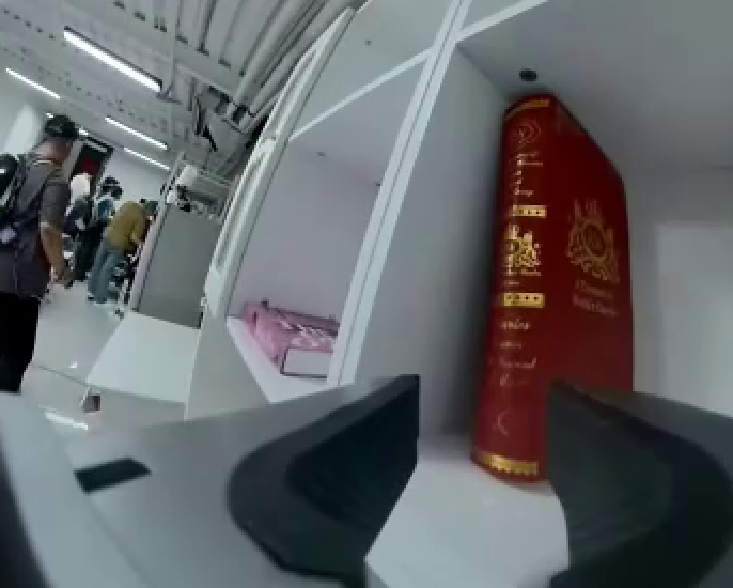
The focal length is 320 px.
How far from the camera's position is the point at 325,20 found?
4.243 ft

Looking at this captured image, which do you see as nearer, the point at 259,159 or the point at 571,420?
the point at 571,420

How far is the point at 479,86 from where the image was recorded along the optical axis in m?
0.21

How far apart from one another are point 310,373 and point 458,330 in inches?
7.10

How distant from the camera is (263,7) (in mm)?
1747

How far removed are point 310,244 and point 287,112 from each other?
9.75 inches

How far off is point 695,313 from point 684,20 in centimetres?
25.3

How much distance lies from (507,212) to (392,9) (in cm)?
56.2

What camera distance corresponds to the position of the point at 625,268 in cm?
24.4

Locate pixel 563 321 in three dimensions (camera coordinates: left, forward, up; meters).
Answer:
(-0.126, 0.187, -0.023)

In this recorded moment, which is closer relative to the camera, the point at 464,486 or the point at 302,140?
the point at 464,486

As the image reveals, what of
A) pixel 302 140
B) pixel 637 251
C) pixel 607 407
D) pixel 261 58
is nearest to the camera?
pixel 607 407

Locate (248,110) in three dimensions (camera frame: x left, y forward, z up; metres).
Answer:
(1.122, 2.653, 1.529)

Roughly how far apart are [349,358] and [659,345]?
27.9 cm

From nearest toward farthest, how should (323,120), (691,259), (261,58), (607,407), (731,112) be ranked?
(607,407)
(731,112)
(691,259)
(323,120)
(261,58)

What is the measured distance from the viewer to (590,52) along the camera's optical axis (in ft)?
0.47

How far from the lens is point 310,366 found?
1.168 feet

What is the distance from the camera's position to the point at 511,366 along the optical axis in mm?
182

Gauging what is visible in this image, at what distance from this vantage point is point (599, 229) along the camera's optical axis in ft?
0.72

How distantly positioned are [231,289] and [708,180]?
0.67 metres

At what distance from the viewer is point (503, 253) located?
0.660 ft

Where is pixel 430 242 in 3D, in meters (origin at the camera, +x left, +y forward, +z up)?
(-0.042, 0.213, 0.034)

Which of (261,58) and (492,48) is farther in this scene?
(261,58)
